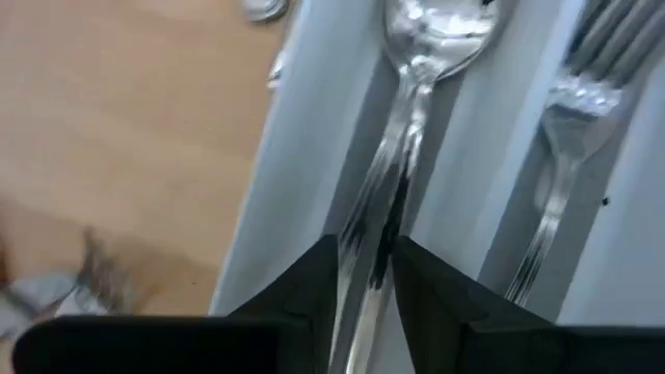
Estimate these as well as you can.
Question: The spoon at column 440, row 31 is where the fork at column 621, row 24 has to end up. Which way does it move, left or right? Answer in JSON.
Answer: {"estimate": "left"}

Question: The gripper should steer clear of the fork at column 621, row 24. Does that mean moving down or up in the image? Answer in JSON.
Answer: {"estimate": "down"}

